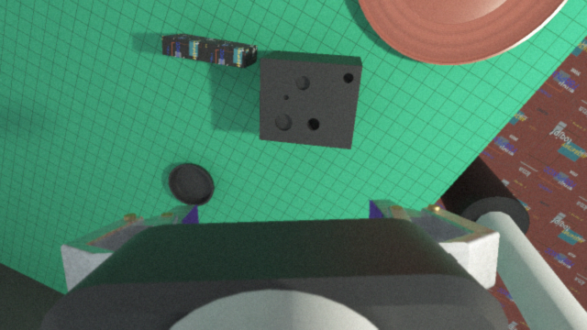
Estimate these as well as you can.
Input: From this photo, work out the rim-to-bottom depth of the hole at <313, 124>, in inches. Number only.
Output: 1
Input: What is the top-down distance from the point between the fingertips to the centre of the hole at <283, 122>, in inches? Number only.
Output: 2
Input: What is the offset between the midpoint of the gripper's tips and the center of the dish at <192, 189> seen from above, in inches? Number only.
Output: 10
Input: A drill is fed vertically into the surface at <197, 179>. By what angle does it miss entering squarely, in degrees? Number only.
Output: 0
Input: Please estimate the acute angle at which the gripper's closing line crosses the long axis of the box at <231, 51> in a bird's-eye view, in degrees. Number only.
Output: 9
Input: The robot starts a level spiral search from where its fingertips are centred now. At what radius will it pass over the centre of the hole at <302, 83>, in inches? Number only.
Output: 1
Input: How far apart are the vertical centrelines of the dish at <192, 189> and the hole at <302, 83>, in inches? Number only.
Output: 10
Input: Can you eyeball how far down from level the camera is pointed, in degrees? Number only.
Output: 64
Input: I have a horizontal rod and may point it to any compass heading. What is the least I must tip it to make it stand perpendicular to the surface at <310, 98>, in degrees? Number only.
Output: 90
